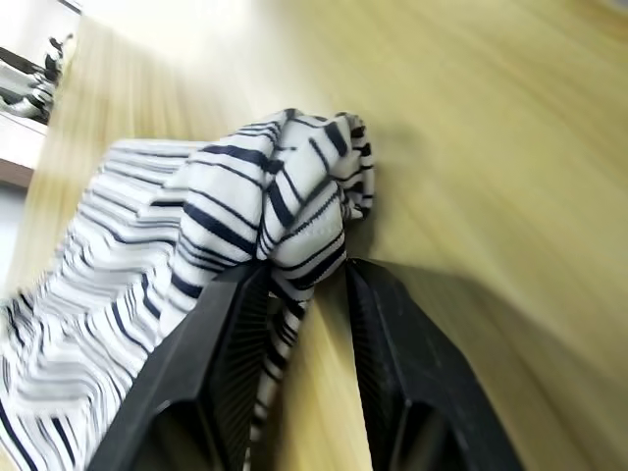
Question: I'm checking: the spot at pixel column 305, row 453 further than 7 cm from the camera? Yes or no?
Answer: yes

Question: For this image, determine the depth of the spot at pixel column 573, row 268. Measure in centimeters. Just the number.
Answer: 7.1

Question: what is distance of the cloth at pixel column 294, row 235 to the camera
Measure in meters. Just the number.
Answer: 0.084

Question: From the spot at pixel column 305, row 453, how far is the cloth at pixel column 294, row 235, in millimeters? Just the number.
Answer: 71

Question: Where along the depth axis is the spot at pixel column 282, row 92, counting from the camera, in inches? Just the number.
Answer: 5.9

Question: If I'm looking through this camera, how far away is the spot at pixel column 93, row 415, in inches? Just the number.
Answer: 5.9

